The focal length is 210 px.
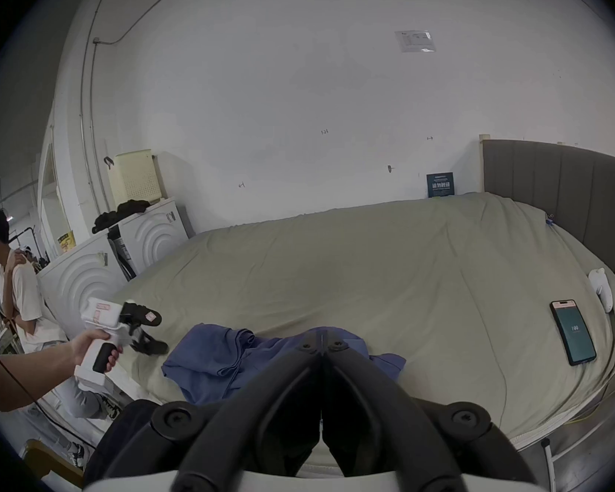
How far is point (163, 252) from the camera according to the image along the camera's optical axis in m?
1.331

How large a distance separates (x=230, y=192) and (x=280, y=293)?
117.3cm

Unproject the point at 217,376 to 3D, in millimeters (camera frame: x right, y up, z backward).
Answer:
(-155, -220, -292)

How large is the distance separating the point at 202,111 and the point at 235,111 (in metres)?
0.313

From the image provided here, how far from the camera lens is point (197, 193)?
5.082 ft

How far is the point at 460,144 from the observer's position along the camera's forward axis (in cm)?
93.9

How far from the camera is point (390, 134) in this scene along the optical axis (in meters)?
1.049

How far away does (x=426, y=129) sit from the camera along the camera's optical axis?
38.23 inches

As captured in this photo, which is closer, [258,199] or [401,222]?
[401,222]

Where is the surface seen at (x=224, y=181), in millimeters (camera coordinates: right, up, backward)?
(-623, 476, -1447)

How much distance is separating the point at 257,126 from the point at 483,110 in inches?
57.68

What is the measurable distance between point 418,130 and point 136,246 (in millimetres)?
1912

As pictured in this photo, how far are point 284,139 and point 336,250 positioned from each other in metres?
0.893

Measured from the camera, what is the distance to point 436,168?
1053mm

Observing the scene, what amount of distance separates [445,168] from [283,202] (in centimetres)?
107.6

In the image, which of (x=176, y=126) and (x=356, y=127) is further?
(x=176, y=126)

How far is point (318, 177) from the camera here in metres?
1.272

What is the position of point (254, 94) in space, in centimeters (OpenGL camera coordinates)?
(-36.6, 99.0, -112.0)

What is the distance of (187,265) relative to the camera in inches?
36.03

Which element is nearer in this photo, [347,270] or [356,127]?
[347,270]

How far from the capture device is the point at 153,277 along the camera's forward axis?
0.902 meters

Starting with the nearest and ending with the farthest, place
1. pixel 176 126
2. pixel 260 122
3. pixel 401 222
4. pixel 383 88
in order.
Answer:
pixel 401 222 → pixel 383 88 → pixel 260 122 → pixel 176 126

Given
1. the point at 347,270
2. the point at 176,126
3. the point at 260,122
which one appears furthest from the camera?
the point at 176,126
